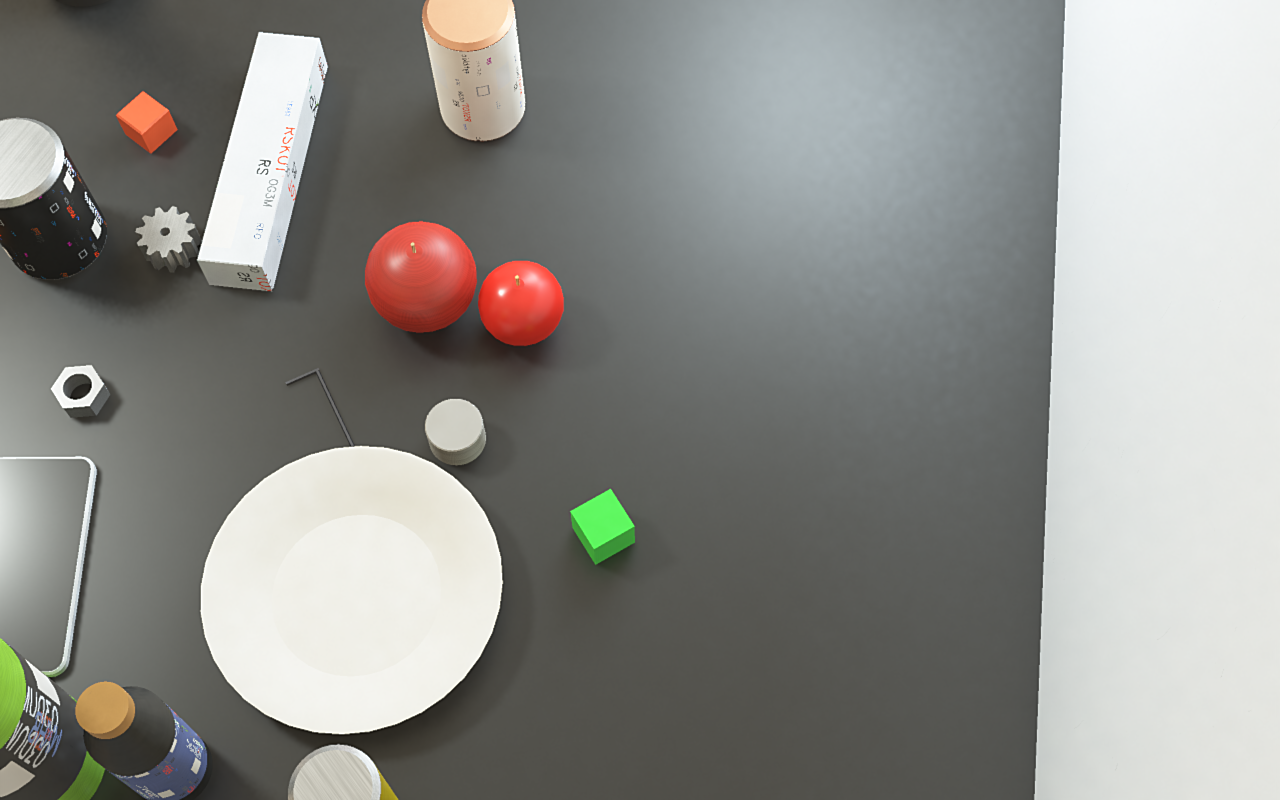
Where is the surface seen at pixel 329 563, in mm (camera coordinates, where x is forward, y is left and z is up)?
(1143, 213, -112)

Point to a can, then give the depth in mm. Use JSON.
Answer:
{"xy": [475, 66], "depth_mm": 1201}

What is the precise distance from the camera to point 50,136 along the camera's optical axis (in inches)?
45.88

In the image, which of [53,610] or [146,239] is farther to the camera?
[146,239]

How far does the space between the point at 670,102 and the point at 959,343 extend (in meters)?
0.297

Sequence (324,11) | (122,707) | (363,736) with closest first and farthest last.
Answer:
(122,707)
(363,736)
(324,11)

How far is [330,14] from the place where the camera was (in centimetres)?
134.4

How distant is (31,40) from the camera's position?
1.336 m

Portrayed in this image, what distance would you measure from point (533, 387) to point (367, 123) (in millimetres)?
265

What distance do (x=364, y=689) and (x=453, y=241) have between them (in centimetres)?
31.7

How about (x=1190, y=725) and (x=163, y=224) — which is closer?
(x=1190, y=725)

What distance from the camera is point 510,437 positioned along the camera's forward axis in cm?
118.6

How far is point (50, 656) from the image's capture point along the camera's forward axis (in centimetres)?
111.3

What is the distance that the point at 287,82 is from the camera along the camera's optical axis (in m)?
1.270

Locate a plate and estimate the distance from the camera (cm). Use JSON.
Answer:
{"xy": [351, 590], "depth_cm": 113.5}

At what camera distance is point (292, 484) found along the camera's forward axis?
115.2cm

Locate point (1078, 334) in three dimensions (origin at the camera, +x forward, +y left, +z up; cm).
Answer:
(111.9, -29.4, 4.4)

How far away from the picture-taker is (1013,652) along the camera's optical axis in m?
1.117

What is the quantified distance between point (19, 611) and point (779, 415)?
1.766ft
